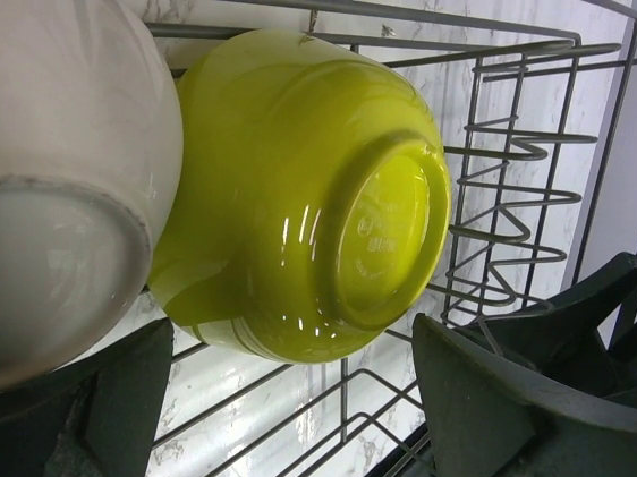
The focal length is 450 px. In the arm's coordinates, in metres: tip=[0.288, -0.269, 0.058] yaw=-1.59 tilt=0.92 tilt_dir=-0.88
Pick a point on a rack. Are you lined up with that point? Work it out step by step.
Rack: at (486, 135)
Spot straight below the gripper: (290, 329)
Offset right in the picture ≈ 0.244 m
Offset up in the picture ≈ 0.056 m
Picture right, in the arm's axes = (cos(yaw), sin(yaw)) = (cos(-1.59), sin(-1.59)) = (-0.019, -1.000)
Picture up, in the arm's axes = (-sin(yaw), cos(yaw)) = (1.000, -0.019)
Move = offset right * picture right + offset up * picture up = 0.244 * (-0.019, -1.000) + 0.056 * (1.000, -0.019) = (0.051, -0.245) m
New position = tip + move = (0.288, -0.269) + (0.051, -0.245) = (0.339, -0.514) m
Length of the move = sqrt(0.051^2 + (-0.245)^2) = 0.250 m
Lined up (within 0.02 m)? 0.250 >= 0.02, so no
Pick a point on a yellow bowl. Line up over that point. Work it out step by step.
Yellow bowl: at (303, 238)
Spot straight below the gripper: (290, 329)
Offset right in the picture ≈ -0.025 m, after correcting for the viewing angle (in raw pixels, the point is right of the landing spot)
Offset up in the picture ≈ 0.042 m
Picture right, in the arm's axes = (cos(yaw), sin(yaw)) = (cos(-1.59), sin(-1.59)) = (-0.019, -1.000)
Picture up, in the arm's axes = (-sin(yaw), cos(yaw)) = (1.000, -0.019)
Move = offset right * picture right + offset up * picture up = -0.025 * (-0.019, -1.000) + 0.042 * (1.000, -0.019) = (0.042, 0.024) m
New position = tip + move = (0.288, -0.269) + (0.042, 0.024) = (0.330, -0.245) m
Length of the move = sqrt(0.042^2 + 0.024^2) = 0.048 m
Lined up before moving (within 0.02 m)? 0.048 >= 0.02, so no
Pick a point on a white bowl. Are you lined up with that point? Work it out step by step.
White bowl: at (56, 138)
Spot straight below the gripper: (290, 329)
Offset right in the picture ≈ -0.072 m
Offset up in the picture ≈ 0.065 m
Picture right, in the arm's axes = (cos(yaw), sin(yaw)) = (cos(-1.59), sin(-1.59)) = (-0.019, -1.000)
Picture up, in the arm's axes = (-sin(yaw), cos(yaw)) = (1.000, -0.019)
Move = offset right * picture right + offset up * picture up = -0.072 * (-0.019, -1.000) + 0.065 * (1.000, -0.019) = (0.066, 0.071) m
New position = tip + move = (0.288, -0.269) + (0.066, 0.071) = (0.354, -0.198) m
Length of the move = sqrt(0.066^2 + 0.071^2) = 0.097 m
Lined up (within 0.02 m)? 0.097 >= 0.02, so no
